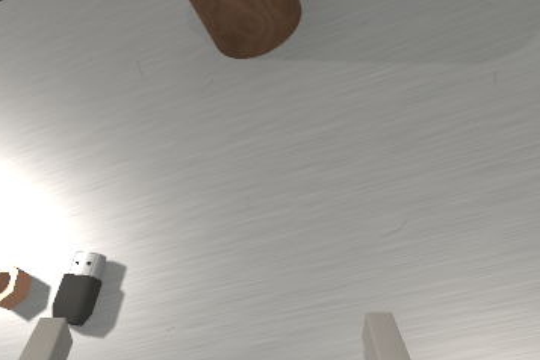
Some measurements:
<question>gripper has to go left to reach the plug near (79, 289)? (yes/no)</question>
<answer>yes</answer>
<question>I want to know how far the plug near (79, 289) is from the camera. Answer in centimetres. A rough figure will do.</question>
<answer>22 centimetres</answer>
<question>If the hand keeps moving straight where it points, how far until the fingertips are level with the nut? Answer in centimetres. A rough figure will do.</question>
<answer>9 centimetres</answer>
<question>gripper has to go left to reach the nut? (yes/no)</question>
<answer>yes</answer>
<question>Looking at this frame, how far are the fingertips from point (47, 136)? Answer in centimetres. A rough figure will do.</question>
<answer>21 centimetres</answer>
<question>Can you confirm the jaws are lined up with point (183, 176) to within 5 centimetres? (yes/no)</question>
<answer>yes</answer>
